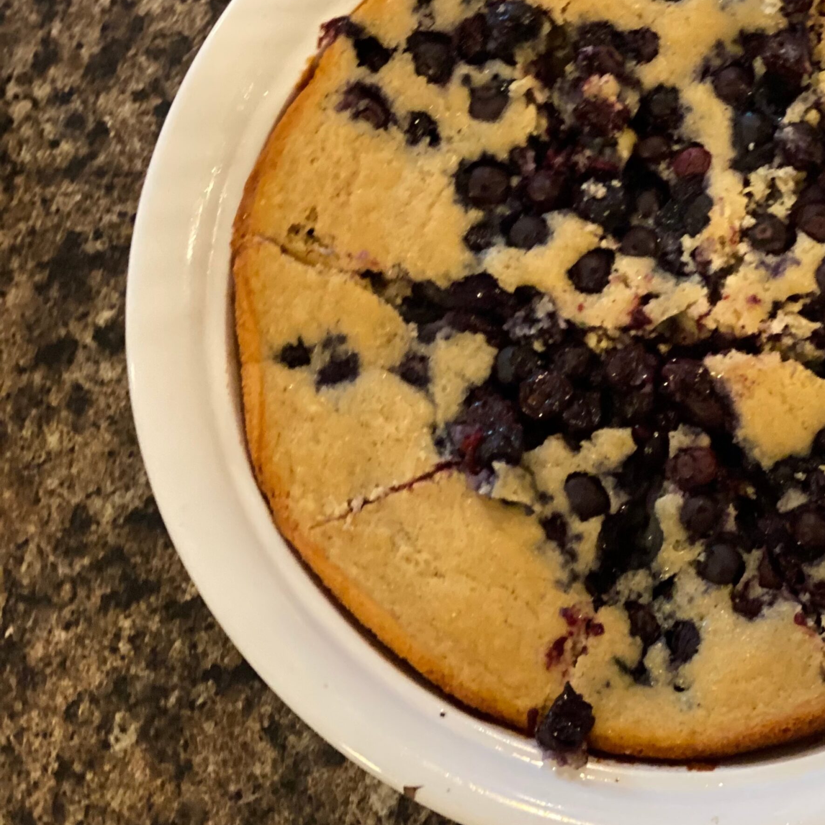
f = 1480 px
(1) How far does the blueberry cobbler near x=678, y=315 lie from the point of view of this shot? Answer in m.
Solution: Maybe 0.362 m.
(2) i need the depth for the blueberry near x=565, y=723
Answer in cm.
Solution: Estimated at 35.8 cm.
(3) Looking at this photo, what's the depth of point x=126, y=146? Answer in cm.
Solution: 41.1 cm from the camera.
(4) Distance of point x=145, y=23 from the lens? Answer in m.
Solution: That's 0.413 m.
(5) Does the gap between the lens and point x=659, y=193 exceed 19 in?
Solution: No.
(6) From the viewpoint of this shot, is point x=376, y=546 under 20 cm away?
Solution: No.
